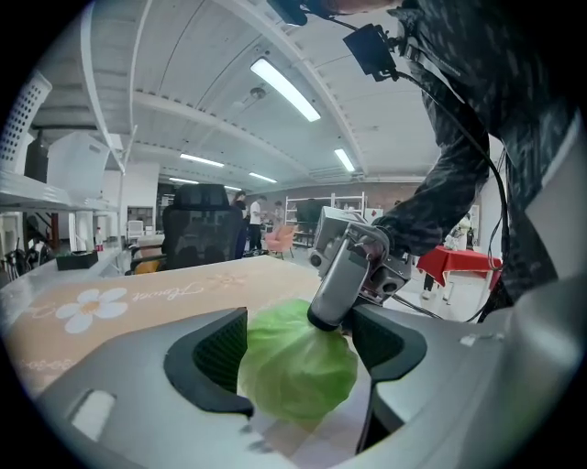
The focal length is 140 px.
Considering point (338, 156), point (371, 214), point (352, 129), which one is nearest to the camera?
point (352, 129)

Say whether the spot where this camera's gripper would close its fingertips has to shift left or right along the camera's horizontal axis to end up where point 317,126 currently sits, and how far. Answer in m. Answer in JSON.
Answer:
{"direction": "right", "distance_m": 0.427}

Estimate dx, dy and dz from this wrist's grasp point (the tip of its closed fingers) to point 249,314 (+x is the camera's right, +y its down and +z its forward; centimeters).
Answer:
(-8.8, 8.5, 10.1)

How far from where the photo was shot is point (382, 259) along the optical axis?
0.151 metres

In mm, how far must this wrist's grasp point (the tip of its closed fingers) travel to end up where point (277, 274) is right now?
326

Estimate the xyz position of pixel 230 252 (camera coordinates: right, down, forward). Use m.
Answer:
(-0.415, 0.118, 0.834)

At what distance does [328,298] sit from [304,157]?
4.243 m

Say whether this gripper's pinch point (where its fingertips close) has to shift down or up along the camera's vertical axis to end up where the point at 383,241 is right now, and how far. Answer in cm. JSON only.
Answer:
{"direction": "up", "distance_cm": 4.5}

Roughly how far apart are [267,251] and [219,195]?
9.525 feet

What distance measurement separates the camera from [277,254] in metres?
3.648

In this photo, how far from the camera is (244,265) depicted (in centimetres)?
47.3

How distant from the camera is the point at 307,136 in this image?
8.821ft

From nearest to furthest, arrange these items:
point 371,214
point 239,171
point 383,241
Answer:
point 383,241, point 371,214, point 239,171

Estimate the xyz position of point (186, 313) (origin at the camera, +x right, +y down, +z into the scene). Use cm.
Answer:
(-18.4, 13.5, 17.9)

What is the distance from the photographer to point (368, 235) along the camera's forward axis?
5.97 inches

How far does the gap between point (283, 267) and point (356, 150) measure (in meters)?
3.315

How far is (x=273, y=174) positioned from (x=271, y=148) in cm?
162.4

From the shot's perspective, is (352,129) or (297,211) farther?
(297,211)

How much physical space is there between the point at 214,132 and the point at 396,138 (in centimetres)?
389.7

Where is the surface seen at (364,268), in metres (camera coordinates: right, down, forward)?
(0.063, 0.032, 0.118)

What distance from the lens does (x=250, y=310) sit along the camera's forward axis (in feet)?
0.729

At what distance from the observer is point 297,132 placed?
255.0cm

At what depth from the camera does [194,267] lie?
0.380 m

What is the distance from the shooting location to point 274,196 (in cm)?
517.9

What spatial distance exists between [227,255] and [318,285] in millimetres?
678

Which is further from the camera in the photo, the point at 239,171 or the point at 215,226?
the point at 239,171

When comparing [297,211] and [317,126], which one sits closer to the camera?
[317,126]
